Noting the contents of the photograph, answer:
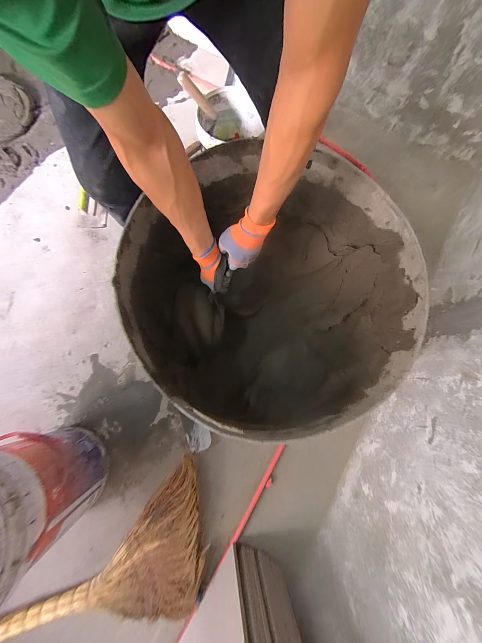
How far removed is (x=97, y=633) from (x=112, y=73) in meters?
1.128

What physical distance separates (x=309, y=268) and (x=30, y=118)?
131.1cm

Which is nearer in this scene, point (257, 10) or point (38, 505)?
point (257, 10)

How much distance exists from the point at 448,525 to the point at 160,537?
677 millimetres

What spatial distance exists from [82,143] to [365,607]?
1026 mm

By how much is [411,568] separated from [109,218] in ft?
4.257

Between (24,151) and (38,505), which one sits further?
(24,151)

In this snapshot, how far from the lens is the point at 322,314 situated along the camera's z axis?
27.84 inches

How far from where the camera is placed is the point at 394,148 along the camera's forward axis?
1.040m

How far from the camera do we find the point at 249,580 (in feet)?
1.860

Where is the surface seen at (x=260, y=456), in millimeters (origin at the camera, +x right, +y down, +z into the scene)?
(61, 434, 734)

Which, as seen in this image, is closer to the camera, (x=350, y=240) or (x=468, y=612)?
(x=468, y=612)

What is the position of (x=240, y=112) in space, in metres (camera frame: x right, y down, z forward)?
(-0.002, -0.758, 0.832)

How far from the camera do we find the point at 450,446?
486 mm

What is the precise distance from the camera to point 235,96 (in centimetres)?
79.6

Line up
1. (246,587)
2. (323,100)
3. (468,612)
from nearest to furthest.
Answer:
(323,100) → (468,612) → (246,587)

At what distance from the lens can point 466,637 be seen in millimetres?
319

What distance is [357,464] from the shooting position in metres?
0.707

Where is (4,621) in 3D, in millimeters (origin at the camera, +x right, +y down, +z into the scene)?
(-594, 752, 574)

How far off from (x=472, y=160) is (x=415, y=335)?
1.095m

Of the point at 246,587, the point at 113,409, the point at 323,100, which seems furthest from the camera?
the point at 113,409

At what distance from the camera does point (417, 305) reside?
43.2 centimetres

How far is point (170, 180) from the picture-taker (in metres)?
0.335
